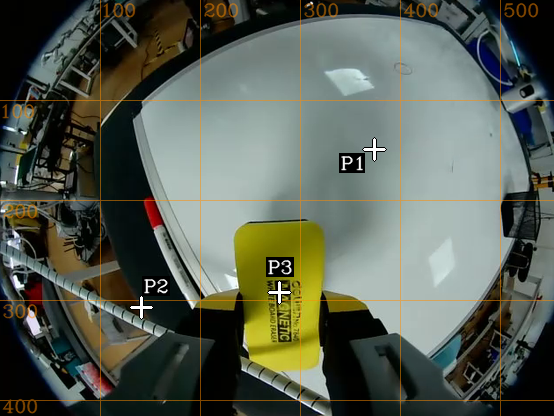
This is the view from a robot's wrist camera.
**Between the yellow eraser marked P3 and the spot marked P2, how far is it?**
23.4 cm

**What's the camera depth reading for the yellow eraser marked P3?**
8.8 cm

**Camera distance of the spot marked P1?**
16.9 cm

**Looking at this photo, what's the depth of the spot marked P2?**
18.1 cm

